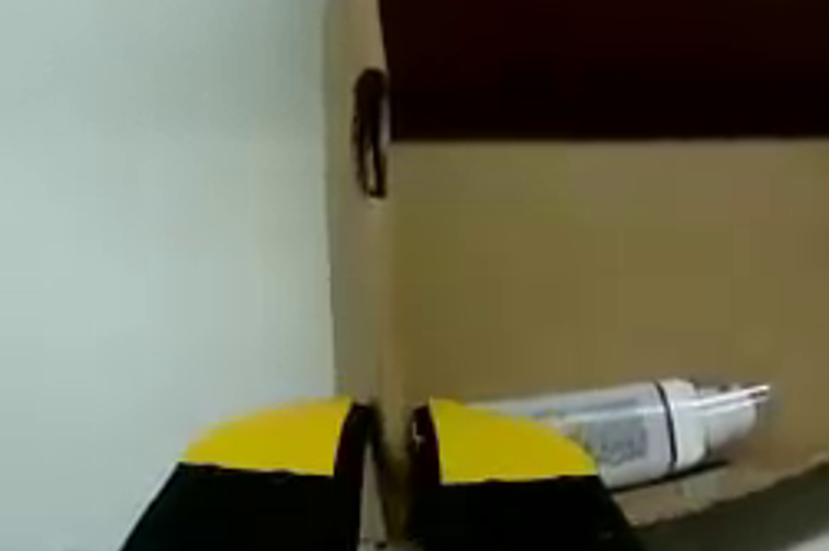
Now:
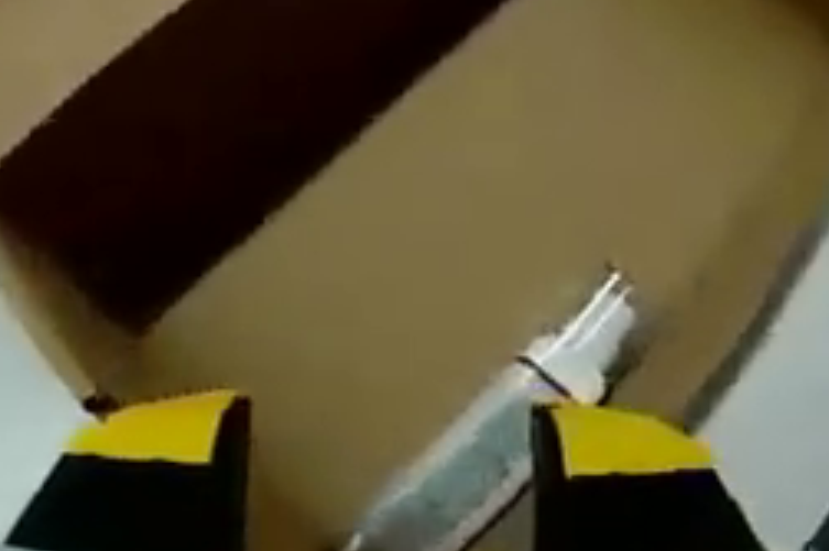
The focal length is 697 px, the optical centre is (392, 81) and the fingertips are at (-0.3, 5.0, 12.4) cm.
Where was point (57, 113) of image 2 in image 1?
out of view
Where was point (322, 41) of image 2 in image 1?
[659, 38]
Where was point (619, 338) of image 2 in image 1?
[731, 431]
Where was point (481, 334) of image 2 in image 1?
[633, 353]
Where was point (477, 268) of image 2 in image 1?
[655, 303]
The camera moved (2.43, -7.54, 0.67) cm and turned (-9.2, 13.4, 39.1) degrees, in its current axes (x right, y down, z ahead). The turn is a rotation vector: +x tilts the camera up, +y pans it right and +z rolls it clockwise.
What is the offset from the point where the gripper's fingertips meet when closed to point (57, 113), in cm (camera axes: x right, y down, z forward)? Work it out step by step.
Same point in image 1: out of view, so can't triangulate
Depth ≈ 16.0 cm
Right of the camera ≈ -8.4 cm
Down from the camera ≈ 0.8 cm
Offset = (right, down, depth) - fingertips = (-8.4, 0.8, 16.0) - (-0.3, 5.0, 12.4) = (-8.1, -4.2, 3.6) cm
Between the fingers? no
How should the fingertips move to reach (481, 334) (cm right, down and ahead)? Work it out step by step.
Same point in image 1: (633, 353)
Lens distortion: significant, but it mostly cancels in the depth
With the camera's turn undone = (633, 353) rotated by (9.2, -13.4, -39.1) degrees = (537, 86)
Disparity in y = 86 - 334 = -248 px
Pixels from centre = 86 - 81 = 5 px
Depth = (focal length · move down - pixels from centre · move ahead) / disparity = (697 · (-7.54) - 5 · 0.67) / (-248) = (-5255.38 - 3.35) / (-248) = -5258.73 / (-248) = 21.2 cm
Right of the camera ≈ 2.9 cm
Down from the camera ≈ 8.1 cm
Offset = (right, down, depth) - fingertips = (2.9, 8.1, 21.2) - (-0.3, 5.0, 12.4) = (3.2, 3.1, 8.8) cm
Between the fingers? no
